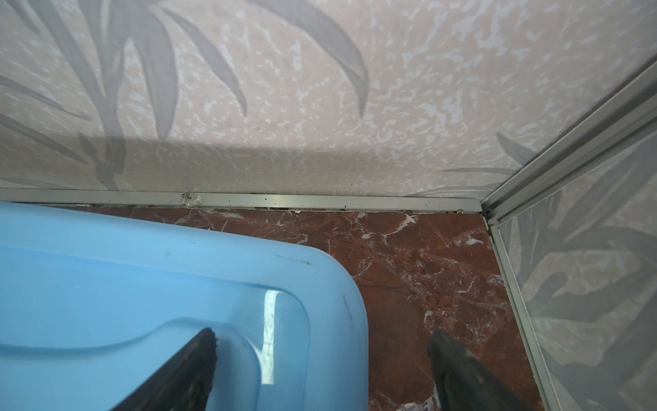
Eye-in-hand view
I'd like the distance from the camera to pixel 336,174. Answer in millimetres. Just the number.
337
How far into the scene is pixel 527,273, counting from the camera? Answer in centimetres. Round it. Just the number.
33
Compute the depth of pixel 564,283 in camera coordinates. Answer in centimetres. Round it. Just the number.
29
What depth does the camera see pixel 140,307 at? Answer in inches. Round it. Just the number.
5
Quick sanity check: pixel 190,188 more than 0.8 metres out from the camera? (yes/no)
No
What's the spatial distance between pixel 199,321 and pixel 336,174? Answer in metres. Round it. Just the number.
0.26
